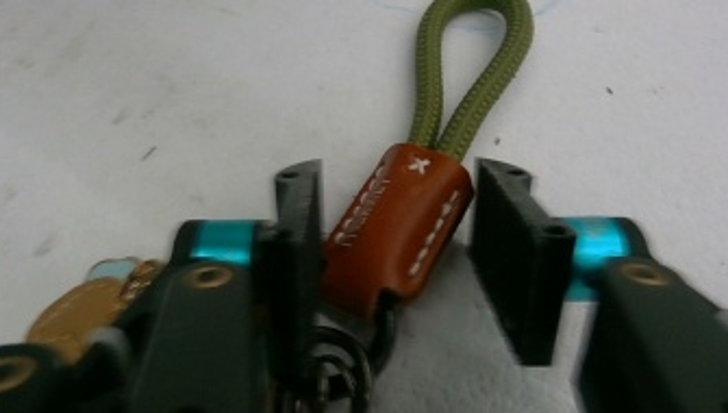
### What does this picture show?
A robot gripper's black jaws are on either side of a keychain with a brown leather sleeve and a green cord loop, on a pale, marked surface.

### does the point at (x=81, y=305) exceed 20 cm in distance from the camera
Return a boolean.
false

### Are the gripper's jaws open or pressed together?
The jaws are open, with a gap between them.

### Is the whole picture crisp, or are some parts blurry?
Some parts are blurry

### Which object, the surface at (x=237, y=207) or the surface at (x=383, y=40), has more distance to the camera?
the surface at (x=383, y=40)

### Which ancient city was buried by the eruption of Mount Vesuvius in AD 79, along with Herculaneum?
Pompeii

